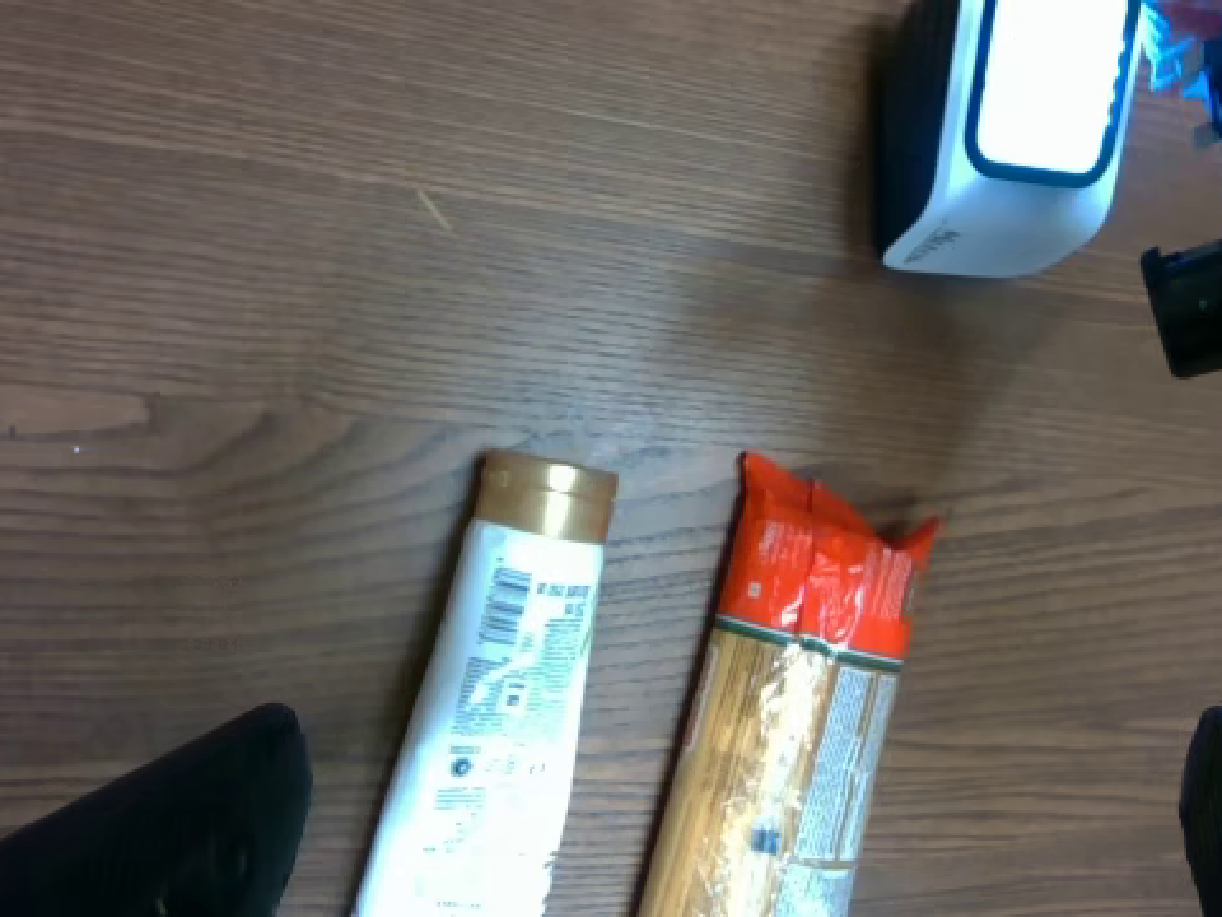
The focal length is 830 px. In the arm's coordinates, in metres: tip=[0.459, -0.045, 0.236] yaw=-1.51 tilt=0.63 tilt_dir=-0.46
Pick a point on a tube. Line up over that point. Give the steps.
Tube: at (479, 798)
Where the gripper would land: (527, 601)
Error right in the image ≈ -0.013 m
Error up in the image ≈ -0.069 m
Image right, in the arm's axes = (cos(yaw), sin(yaw)) = (cos(-1.51), sin(-1.51)) = (0.061, -0.998)
Image up, in the arm's axes = (-sin(yaw), cos(yaw)) = (0.998, 0.061)
Move = error right * image right + error up * image up = -0.013 * (0.061, -0.998) + (-0.069) * (0.998, 0.061) = (-0.070, 0.009) m
Goal = tip + move = (0.459, -0.045) + (-0.070, 0.009) = (0.389, -0.036) m
Length of the move = sqrt((-0.070)^2 + 0.009^2) = 0.071 m
Already lined up (within 0.02 m)? 0.071 >= 0.02, so no
